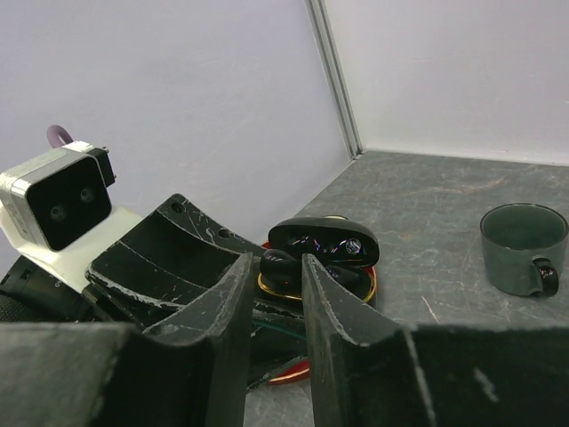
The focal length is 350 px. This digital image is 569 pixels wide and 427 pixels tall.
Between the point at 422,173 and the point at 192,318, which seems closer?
the point at 192,318

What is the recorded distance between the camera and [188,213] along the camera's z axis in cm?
20.4

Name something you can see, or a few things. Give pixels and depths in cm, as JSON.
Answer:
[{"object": "black earbud", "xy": [279, 264], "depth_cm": 15.9}]

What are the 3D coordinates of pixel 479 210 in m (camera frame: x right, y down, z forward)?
(0.337, -0.007, 0.590)

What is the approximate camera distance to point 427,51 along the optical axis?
2.251ft

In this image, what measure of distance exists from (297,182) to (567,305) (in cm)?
58.5

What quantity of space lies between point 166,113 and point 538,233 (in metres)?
0.607

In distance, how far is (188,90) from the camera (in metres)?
0.645

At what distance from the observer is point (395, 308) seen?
1.622 feet

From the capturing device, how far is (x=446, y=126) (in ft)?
2.471

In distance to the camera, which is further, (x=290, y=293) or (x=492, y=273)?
(x=492, y=273)

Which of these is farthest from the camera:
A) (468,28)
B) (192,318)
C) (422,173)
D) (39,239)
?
(422,173)

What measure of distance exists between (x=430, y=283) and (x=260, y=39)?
57.7 cm

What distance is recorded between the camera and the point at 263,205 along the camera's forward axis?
2.683 ft

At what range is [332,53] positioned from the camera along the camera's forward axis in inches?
32.60

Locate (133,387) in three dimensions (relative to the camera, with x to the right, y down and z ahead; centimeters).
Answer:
(-1.6, 1.8, 3.7)

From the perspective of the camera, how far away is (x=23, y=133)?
1.637ft

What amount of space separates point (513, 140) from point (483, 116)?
74mm
